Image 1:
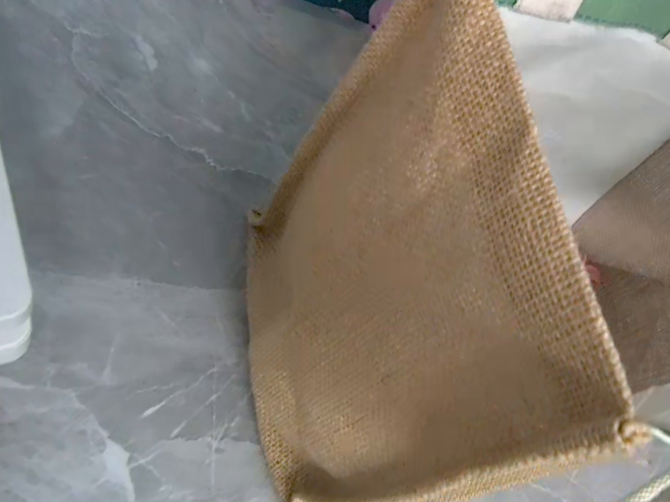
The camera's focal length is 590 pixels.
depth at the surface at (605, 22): 261mm
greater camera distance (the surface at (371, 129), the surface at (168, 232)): The surface at (168, 232)
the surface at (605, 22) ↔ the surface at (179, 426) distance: 285mm
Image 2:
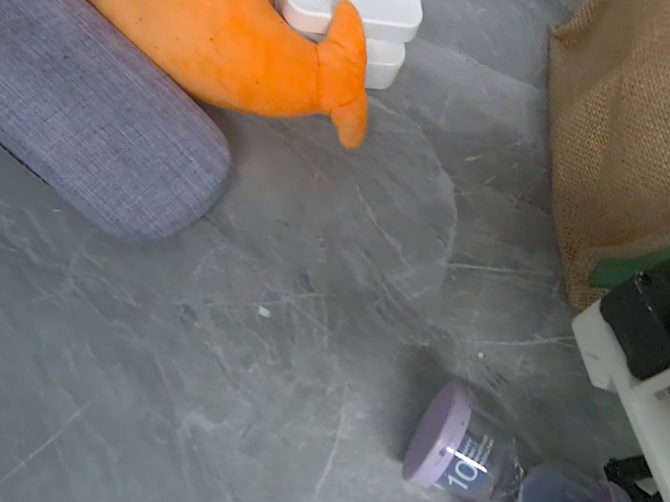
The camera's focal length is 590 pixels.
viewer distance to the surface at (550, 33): 370mm
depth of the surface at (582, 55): 317mm
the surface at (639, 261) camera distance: 268mm
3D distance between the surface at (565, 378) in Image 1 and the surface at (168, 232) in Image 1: 275mm
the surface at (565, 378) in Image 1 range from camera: 150mm
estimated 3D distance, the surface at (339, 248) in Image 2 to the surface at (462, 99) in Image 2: 117mm
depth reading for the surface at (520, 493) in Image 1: 384mm
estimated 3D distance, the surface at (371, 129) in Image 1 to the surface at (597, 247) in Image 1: 274mm
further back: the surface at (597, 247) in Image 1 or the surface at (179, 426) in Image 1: The surface at (597, 247) in Image 1
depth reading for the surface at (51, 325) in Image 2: 279mm
